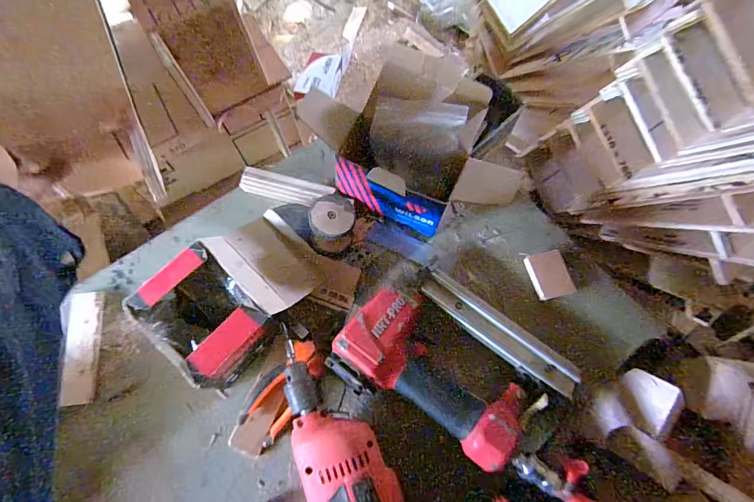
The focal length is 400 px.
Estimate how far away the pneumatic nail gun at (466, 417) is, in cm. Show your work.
Opposite edges: (340, 330), (577, 484)
Real span ~ 29.6 cm
Span in pixels = sqrt((577 - 340)**2 + (484 - 330)**2) = 283 px
Distance from the camera = focal length * real span / span in pixels = 400 * 29.6 / 283 = 41.8 cm
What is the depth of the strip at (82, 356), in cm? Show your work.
Opposite edges: (85, 292), (78, 405)
Real span ~ 12.6 cm
Span in pixels = sqrt((85 - 78)**2 + (405 - 292)**2) = 113 px
Distance from the camera = focal length * real span / span in pixels = 400 * 12.6 / 113 = 44.6 cm
